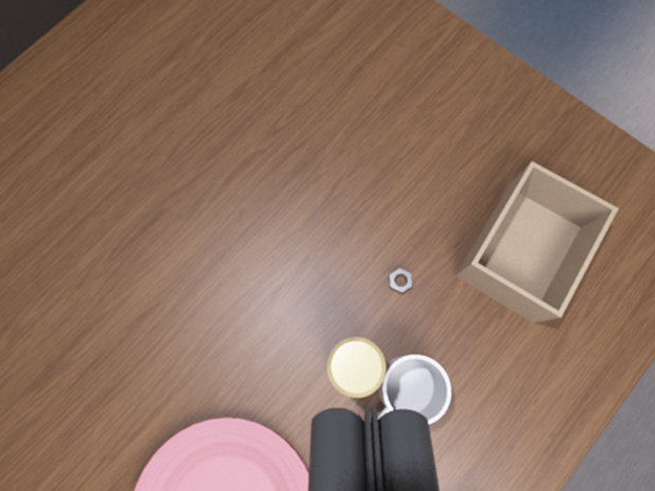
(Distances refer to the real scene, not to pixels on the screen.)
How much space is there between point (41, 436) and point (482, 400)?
20.25 inches

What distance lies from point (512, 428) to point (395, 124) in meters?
0.404

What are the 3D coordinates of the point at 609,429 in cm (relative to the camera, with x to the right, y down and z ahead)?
(84.2, 55.0, 135.0)

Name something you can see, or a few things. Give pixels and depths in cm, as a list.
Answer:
- can (356, 366): 40.9 cm
- mug (415, 386): 52.7 cm
- bin (538, 244): 56.4 cm
- nut (405, 275): 55.3 cm

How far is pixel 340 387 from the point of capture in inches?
15.98

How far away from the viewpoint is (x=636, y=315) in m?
0.542

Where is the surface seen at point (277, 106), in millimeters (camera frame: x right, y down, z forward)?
(-69, -192, 626)

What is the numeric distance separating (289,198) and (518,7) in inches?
63.21

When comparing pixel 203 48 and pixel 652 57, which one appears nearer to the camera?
pixel 203 48

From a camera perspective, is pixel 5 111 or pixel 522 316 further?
pixel 5 111

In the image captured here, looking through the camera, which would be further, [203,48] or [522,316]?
[203,48]

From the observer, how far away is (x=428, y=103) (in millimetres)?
620

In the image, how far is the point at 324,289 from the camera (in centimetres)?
56.2

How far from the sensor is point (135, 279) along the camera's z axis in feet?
1.880

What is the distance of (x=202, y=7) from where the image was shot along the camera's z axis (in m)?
0.670

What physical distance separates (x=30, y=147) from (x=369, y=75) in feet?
1.557

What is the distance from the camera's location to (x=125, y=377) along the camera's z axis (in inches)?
21.41

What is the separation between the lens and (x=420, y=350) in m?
0.541
